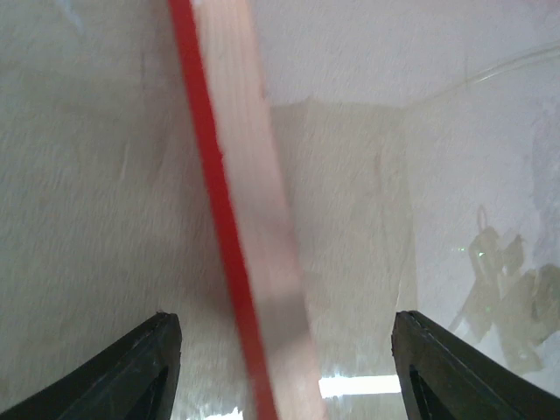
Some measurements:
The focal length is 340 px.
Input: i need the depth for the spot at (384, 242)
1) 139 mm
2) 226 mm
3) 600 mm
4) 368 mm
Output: 1
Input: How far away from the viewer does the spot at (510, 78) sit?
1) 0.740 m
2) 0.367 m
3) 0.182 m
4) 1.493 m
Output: 3
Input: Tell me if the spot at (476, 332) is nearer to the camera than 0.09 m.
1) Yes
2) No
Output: 2
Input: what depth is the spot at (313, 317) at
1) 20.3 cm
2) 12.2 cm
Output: 2
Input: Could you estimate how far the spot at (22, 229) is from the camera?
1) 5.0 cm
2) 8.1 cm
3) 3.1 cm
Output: 2
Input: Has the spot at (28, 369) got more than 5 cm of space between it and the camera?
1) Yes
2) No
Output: 1
